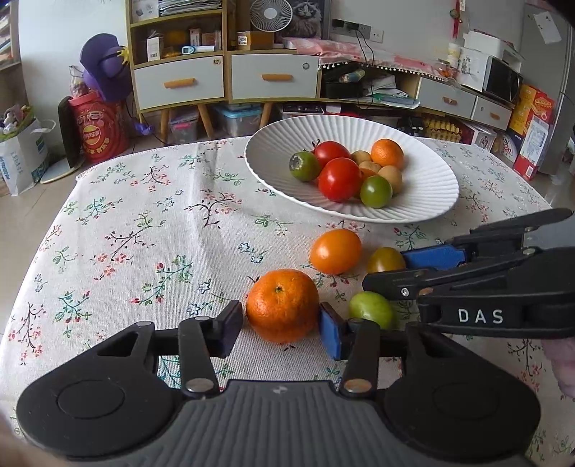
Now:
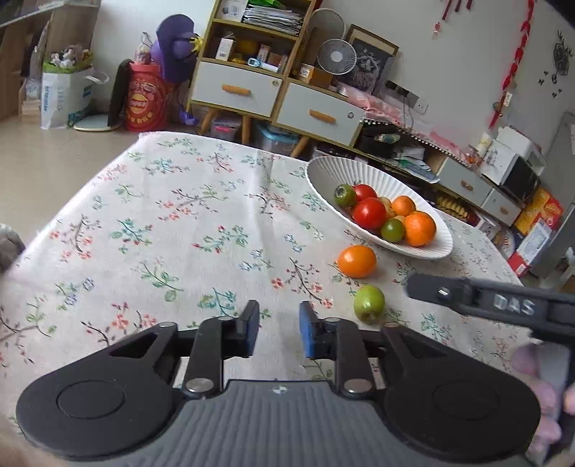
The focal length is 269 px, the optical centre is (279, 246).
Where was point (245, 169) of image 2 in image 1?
[183, 173]
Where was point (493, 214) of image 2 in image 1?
[485, 122]
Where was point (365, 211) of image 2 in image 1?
[330, 179]
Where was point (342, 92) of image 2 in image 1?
[289, 46]
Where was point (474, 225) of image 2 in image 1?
[470, 139]
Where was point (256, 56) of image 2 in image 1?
[189, 42]
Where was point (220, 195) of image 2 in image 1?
[156, 220]
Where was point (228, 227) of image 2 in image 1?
[168, 261]
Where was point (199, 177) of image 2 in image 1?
[134, 206]
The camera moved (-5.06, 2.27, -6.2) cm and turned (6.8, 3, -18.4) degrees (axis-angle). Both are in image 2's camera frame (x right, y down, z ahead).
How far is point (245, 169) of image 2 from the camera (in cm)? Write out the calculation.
In image 1: (183, 173)
Lens distortion: too large to triangulate
Depth by eye: about 34.6 cm
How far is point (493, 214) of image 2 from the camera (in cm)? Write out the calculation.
In image 1: (485, 122)
Lens distortion: too large to triangulate
Depth by eye: about 140.2 cm
